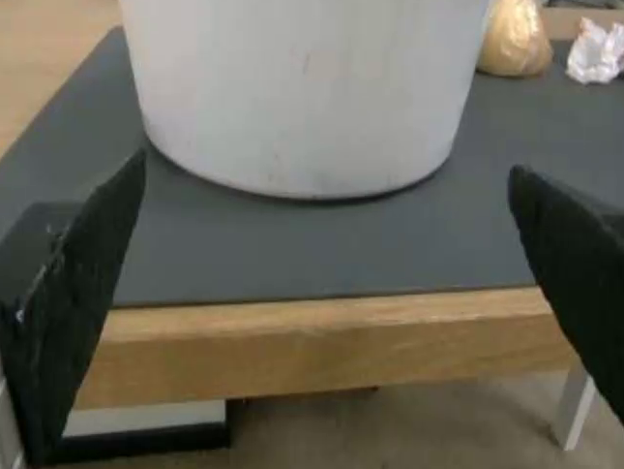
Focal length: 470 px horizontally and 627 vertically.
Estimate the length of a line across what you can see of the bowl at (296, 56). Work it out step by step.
Real size ≈ 17.6 cm
Edges: (127, 42), (473, 72)
Size in pixels = √((473 − 127)² + (72 − 42)²) = 347 px
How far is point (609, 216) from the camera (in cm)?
9.4
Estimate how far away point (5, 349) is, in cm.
7.6
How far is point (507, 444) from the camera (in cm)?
113.7
